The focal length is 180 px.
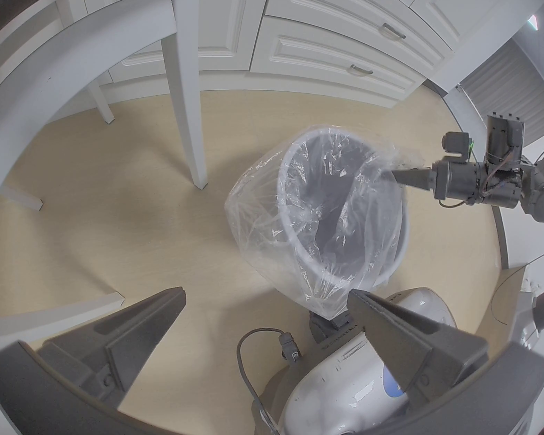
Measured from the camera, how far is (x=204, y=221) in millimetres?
399

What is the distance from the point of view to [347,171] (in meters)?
0.29

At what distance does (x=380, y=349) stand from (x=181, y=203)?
0.43 metres

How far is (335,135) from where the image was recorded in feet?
0.81

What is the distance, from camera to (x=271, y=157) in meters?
0.21

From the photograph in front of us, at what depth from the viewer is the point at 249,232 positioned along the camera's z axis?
7.70 inches

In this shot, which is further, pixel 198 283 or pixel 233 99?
pixel 233 99

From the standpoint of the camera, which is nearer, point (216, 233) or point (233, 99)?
point (216, 233)

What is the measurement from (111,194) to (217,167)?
0.926 feet

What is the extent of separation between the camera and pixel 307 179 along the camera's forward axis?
274mm

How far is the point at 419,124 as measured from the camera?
33.67 inches

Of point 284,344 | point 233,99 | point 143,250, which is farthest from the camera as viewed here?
point 233,99

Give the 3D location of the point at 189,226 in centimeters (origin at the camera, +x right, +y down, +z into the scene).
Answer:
(-18.8, 2.2, 38.6)

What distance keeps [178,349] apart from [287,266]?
355mm

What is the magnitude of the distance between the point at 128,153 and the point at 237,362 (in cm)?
58.7

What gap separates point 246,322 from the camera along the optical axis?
0.38 m

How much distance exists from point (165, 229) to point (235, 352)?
323mm

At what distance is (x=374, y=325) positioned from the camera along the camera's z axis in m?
0.07

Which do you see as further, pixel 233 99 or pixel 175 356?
pixel 233 99

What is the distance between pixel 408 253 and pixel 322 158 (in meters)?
0.56

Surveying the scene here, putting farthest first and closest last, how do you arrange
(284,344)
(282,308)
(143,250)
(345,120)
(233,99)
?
(345,120) → (233,99) → (282,308) → (143,250) → (284,344)

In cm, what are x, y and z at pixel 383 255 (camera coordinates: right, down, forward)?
(15.3, 5.4, 22.5)

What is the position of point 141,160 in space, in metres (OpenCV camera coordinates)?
(-0.337, -0.144, 0.380)
